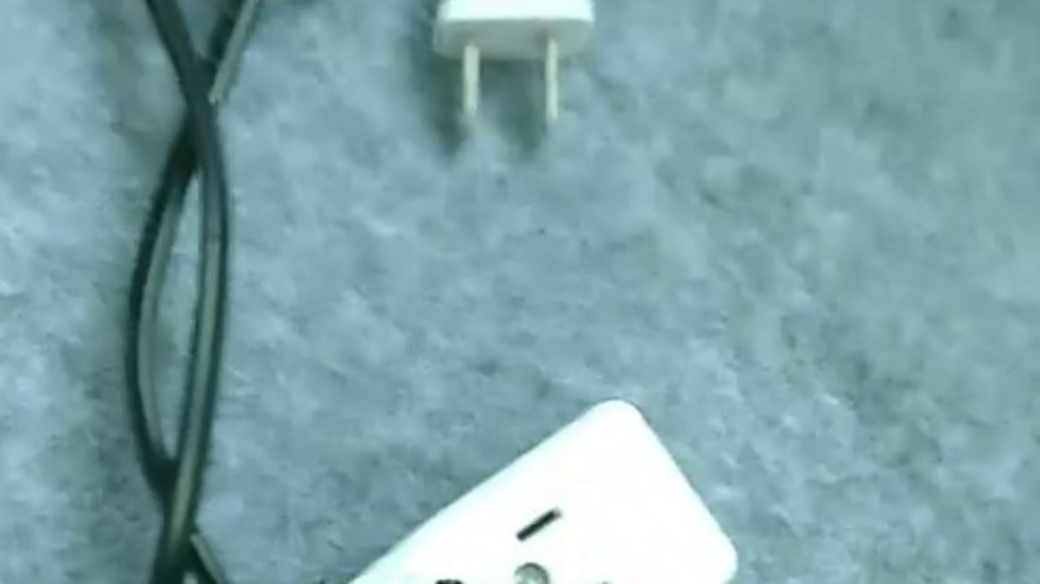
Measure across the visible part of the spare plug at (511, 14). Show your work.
Actual size ≈ 2.4 cm
Edge pixels: (437, 9), (594, 21)
Apparent size = √((594 - 437)² + (21 - 9)²) = 157 px
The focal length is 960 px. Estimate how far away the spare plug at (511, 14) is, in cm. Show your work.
Distance from the camera = focal length · actual size / apparent size = 960 · 2.4 / 157 = 14.7 cm
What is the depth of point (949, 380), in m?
0.149
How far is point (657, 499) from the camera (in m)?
0.132
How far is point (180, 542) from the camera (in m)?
0.134
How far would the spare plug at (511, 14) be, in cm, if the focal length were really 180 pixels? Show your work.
Distance from the camera = focal length · actual size / apparent size = 180 · 2.4 / 157 = 2.8 cm
